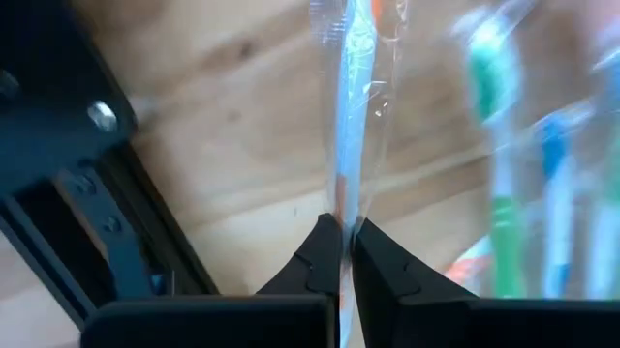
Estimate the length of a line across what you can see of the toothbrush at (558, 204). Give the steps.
Physical size: about 1.1 cm
Endpoints: (546, 205), (572, 204)
Apparent size = sqrt((572 - 546)^2 + (205 - 204)^2) = 26 px
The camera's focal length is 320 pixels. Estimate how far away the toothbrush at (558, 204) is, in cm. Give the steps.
Depth = focal length * physical size / apparent size = 320 * 1.1 / 26 = 13.5 cm
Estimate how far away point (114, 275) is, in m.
0.142
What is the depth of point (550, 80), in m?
0.122
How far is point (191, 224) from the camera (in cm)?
16.4
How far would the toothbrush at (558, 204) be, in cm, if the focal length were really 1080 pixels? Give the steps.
Depth = focal length * physical size / apparent size = 1080 * 1.1 / 26 = 45.7 cm
